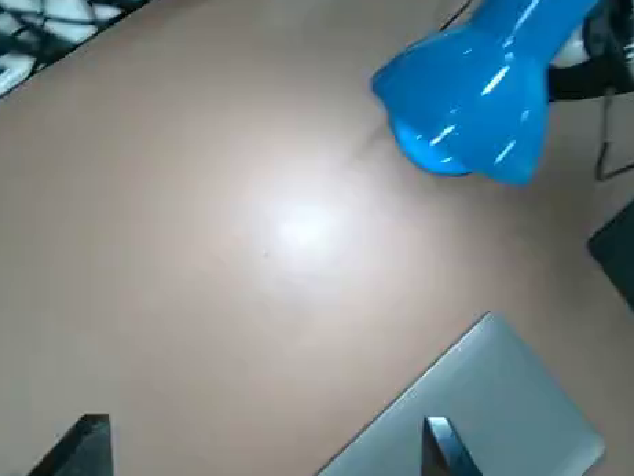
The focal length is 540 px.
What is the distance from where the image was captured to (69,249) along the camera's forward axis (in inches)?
21.22

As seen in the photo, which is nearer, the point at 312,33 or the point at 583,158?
the point at 312,33

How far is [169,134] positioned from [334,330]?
0.909 feet

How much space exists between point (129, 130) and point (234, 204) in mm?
136

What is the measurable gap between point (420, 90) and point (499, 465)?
1.536 ft

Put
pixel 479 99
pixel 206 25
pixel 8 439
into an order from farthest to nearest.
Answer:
pixel 206 25
pixel 8 439
pixel 479 99

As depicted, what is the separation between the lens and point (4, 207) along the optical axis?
0.532 metres

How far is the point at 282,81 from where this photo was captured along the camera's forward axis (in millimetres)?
599

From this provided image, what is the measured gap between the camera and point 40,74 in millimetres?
552

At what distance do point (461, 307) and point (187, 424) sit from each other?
32.5cm

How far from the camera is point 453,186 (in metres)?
0.623

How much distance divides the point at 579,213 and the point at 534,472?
30.4 centimetres

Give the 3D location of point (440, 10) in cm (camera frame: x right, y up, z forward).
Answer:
(14.6, 27.0, 64.4)

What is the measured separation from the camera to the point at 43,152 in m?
0.544

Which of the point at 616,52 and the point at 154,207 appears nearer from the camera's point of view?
the point at 616,52

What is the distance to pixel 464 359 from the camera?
23.40 inches

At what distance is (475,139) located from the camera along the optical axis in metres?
0.281

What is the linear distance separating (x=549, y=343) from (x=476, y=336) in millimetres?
95

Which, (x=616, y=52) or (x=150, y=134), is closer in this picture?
(x=616, y=52)

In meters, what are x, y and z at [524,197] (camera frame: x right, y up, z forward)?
(0.244, 0.048, 0.638)

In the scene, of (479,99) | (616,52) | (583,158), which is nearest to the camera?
(479,99)

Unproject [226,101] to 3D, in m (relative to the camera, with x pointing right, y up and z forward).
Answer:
(-0.100, 0.150, 0.585)

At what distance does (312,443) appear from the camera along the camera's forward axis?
56.3 cm
